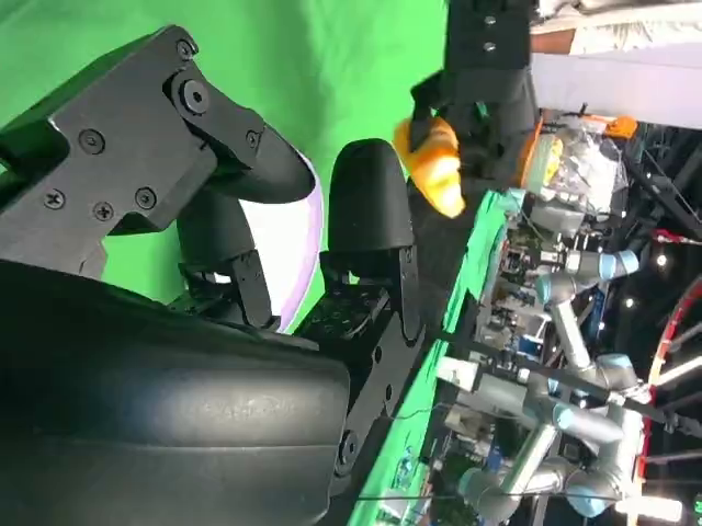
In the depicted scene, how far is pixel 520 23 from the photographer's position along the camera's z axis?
0.222m

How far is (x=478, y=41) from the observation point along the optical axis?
223 millimetres

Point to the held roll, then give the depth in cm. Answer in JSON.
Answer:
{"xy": [432, 164], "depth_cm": 26.8}

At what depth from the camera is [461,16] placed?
228mm

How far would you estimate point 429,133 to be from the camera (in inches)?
10.81

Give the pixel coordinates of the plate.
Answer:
[305,225]
